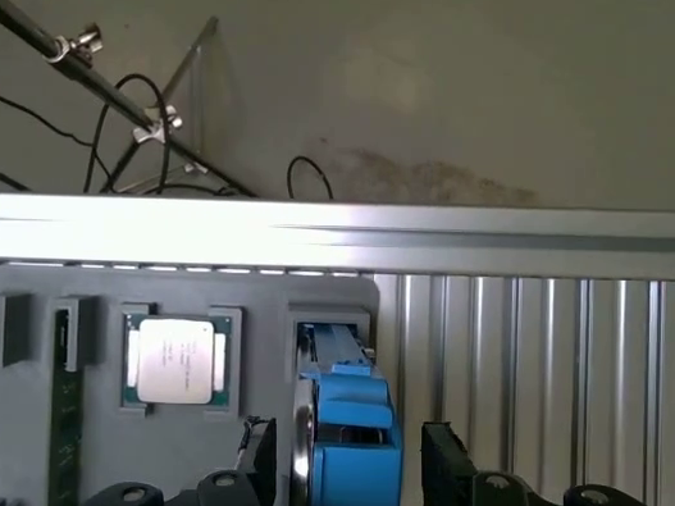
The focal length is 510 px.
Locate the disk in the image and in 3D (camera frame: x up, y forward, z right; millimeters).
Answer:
(347, 438), at (-43, 118, 2)

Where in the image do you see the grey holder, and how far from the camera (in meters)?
(21, 470), 0.253 meters

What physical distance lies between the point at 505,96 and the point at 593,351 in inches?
38.73

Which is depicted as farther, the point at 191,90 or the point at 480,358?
the point at 191,90

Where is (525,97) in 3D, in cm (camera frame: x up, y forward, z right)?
(35.0, 115.3, 42.4)

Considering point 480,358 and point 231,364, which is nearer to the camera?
point 231,364

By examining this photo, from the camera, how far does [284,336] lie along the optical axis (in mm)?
264

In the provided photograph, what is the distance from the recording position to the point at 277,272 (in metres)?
0.27

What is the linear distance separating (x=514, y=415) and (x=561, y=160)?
1007mm

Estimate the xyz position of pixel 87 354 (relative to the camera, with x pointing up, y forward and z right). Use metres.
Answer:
(-0.052, 0.249, -0.127)

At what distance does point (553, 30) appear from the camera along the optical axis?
1.16 metres

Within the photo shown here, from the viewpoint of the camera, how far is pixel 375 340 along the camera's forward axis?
10.84 inches

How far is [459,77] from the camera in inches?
44.97

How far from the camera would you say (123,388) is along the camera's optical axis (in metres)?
0.25

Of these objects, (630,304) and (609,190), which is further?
(609,190)

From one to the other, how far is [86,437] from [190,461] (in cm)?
5.6

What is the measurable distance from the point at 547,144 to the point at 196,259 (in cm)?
107.0

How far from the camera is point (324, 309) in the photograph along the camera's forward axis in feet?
0.79

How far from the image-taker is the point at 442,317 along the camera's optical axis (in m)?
0.28
